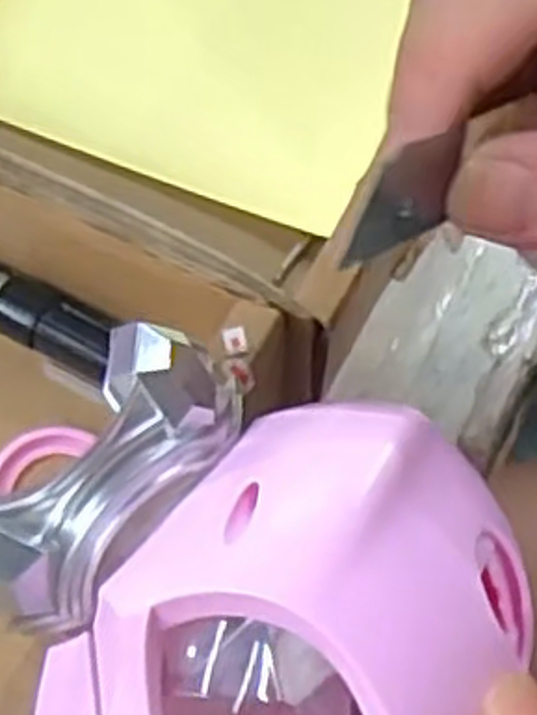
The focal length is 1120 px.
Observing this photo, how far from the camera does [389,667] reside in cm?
16.9

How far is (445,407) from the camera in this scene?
0.318 metres

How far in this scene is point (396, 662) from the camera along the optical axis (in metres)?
0.170

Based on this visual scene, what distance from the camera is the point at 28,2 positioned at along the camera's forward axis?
35.9 cm

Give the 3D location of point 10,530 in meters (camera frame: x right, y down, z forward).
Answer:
(-0.042, 0.028, 0.186)

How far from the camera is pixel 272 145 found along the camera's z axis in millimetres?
342

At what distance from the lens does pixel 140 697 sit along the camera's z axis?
18.0 centimetres

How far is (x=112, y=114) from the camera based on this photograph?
0.345 m

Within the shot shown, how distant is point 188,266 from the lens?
27.4 centimetres

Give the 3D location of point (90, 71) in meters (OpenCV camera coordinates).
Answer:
(-0.055, -0.089, 0.351)

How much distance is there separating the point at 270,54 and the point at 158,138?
4.7 centimetres

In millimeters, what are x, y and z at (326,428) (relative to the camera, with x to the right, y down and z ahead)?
(10, 12, 188)

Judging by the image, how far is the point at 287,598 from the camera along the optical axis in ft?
0.553

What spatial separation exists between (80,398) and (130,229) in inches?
2.26

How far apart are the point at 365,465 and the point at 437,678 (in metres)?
0.035
